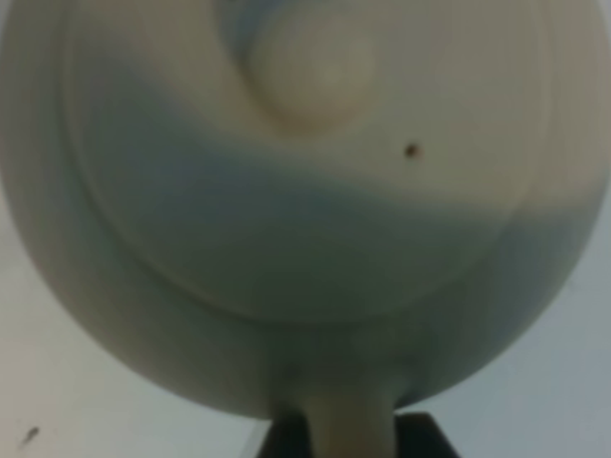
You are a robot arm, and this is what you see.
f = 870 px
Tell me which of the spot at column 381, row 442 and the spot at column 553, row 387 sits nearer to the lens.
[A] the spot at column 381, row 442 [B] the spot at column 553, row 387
A
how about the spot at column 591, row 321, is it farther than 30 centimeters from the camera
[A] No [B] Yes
B
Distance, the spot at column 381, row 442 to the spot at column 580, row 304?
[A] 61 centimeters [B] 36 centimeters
B
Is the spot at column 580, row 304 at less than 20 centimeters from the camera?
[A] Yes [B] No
B
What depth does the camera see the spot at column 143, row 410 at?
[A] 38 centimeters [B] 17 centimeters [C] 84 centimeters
A
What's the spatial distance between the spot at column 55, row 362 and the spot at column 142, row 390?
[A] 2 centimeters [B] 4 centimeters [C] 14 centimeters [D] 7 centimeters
D
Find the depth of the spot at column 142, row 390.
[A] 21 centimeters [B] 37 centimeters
B
